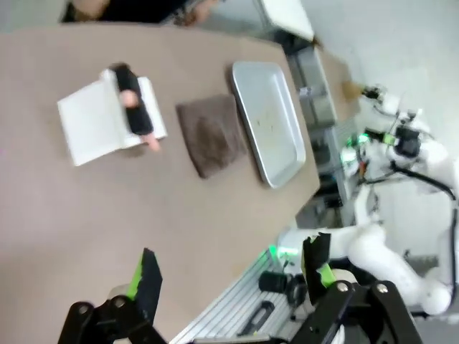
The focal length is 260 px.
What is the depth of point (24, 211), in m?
0.263
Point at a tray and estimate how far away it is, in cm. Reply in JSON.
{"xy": [263, 97], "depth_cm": 77.1}
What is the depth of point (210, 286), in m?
0.516
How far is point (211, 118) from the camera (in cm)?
55.2
